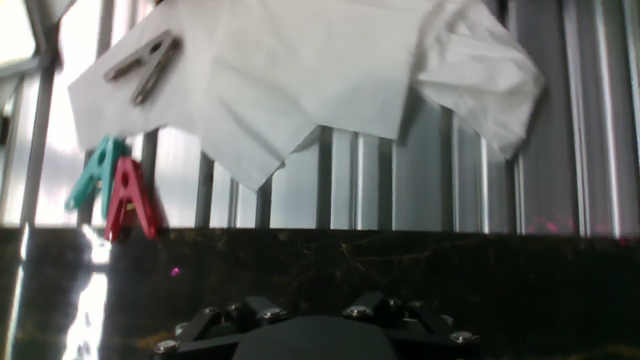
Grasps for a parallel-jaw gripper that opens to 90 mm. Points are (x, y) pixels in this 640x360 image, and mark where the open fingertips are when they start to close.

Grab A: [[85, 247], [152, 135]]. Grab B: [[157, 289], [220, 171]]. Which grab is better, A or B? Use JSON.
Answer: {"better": "A", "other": "misses"}

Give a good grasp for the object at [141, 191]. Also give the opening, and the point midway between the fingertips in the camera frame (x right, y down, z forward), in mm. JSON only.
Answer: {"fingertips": [[103, 257], [142, 145]], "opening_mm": 77, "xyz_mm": [-132, 16, 300]}

